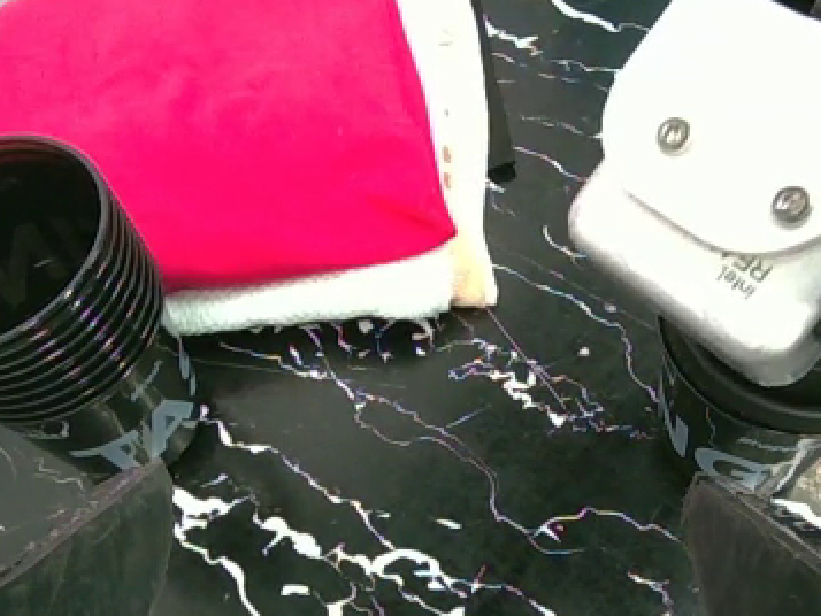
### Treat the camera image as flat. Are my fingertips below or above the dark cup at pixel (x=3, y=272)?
Below

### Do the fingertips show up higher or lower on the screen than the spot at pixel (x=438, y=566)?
Higher

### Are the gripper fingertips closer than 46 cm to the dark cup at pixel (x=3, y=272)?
Yes

